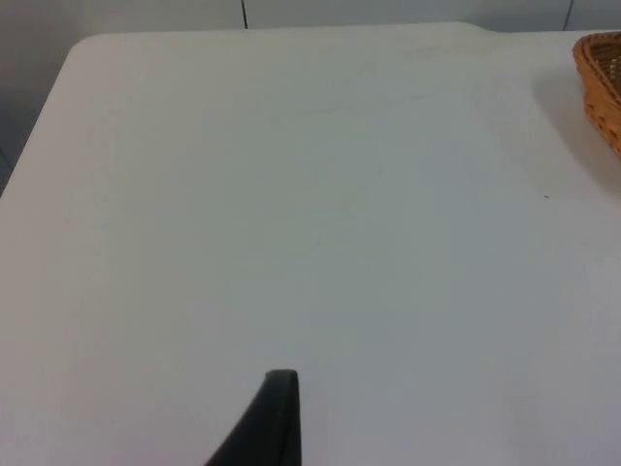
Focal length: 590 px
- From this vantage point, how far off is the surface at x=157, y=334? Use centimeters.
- Roughly 44 cm.
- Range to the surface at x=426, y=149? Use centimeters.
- About 58 cm.
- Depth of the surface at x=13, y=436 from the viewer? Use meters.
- I'd say 0.38 m.
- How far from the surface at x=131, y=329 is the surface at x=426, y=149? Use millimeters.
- About 324 mm, straight-line.
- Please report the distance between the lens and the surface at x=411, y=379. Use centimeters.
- Its depth is about 41 cm.
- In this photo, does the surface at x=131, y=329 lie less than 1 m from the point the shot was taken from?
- yes
